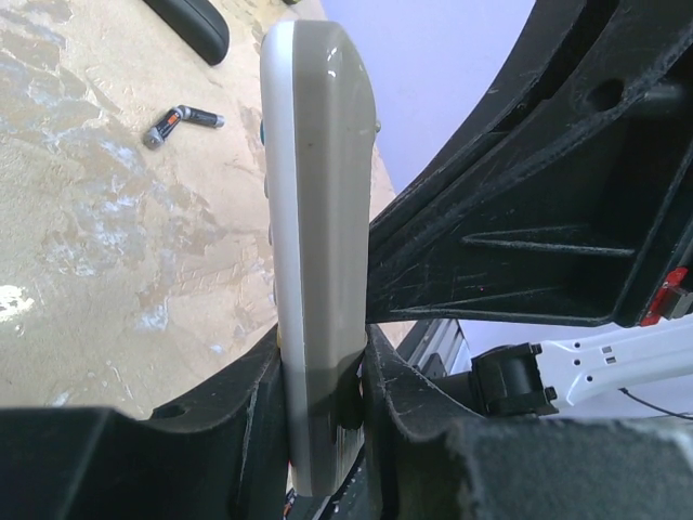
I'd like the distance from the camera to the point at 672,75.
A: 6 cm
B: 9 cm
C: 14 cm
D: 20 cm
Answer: B: 9 cm
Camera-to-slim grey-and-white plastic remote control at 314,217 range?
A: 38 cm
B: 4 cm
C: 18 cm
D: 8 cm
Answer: D: 8 cm
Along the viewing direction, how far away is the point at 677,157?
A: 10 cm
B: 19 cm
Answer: A: 10 cm
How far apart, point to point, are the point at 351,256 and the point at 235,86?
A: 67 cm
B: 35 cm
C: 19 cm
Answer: B: 35 cm
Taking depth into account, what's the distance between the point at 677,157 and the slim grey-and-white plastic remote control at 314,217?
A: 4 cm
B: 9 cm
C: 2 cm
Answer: B: 9 cm
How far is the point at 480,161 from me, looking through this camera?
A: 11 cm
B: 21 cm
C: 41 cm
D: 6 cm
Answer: A: 11 cm
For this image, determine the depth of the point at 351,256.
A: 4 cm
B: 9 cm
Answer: B: 9 cm
